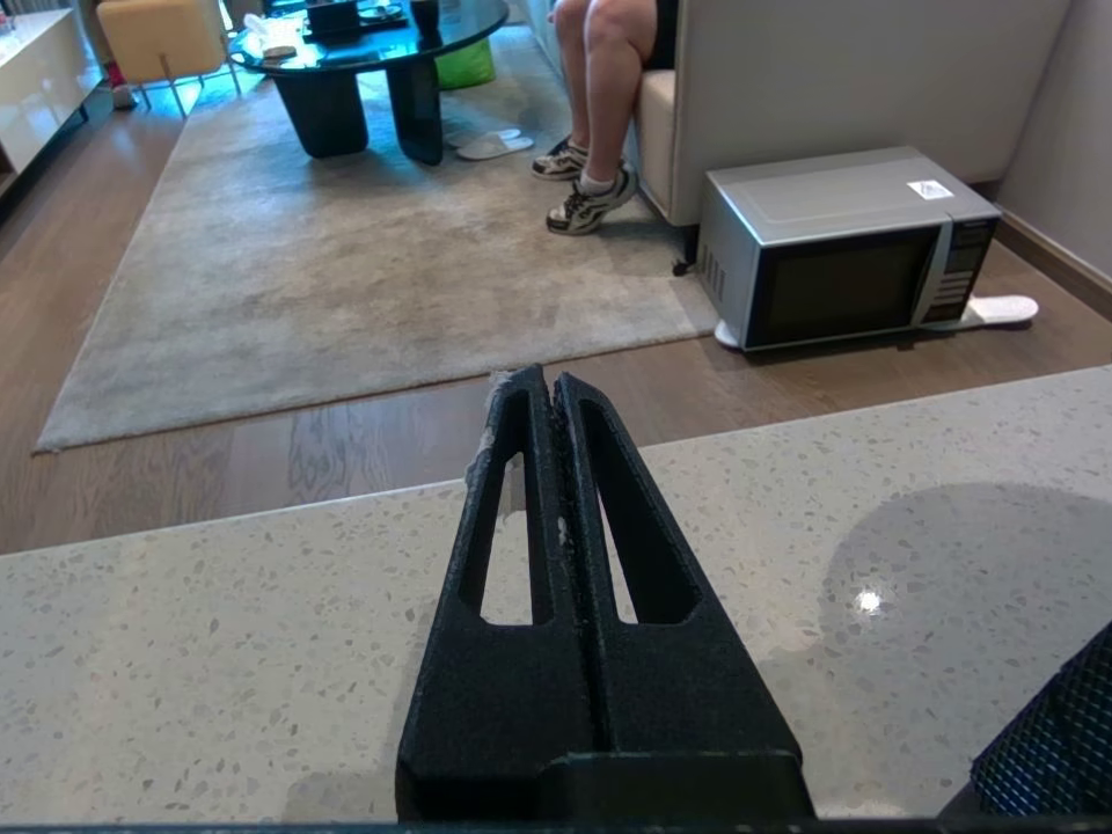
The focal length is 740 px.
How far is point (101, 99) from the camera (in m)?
3.803
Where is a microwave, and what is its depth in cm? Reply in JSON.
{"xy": [847, 239], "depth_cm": 145.7}
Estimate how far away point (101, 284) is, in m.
2.267
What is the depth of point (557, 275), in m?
2.006
